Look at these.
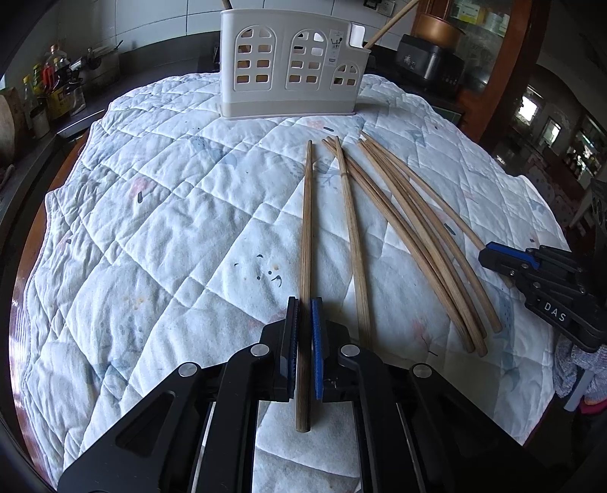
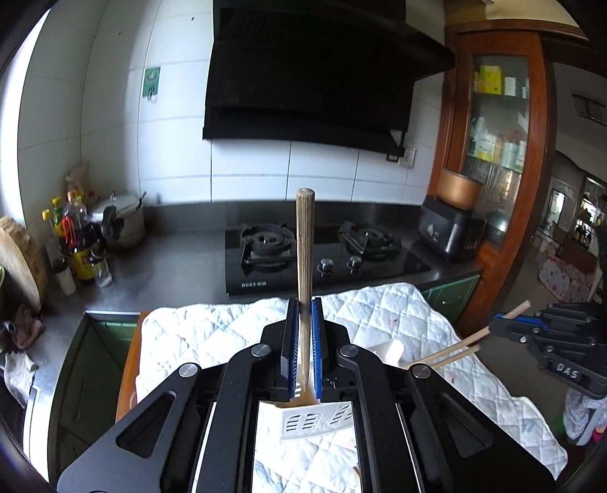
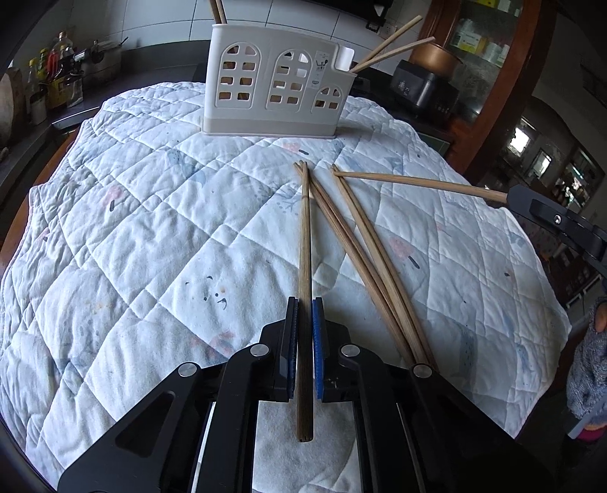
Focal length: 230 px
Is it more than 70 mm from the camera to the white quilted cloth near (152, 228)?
Yes
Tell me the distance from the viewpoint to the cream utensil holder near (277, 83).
About 223 mm
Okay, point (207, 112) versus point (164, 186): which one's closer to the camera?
Point (164, 186)
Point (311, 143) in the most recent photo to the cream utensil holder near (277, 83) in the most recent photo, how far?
About 94 mm
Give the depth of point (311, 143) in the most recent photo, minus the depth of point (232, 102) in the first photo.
57 mm
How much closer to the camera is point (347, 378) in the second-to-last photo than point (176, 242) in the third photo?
78 mm
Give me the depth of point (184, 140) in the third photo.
About 231 mm
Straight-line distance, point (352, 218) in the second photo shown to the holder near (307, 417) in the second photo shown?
About 996 mm
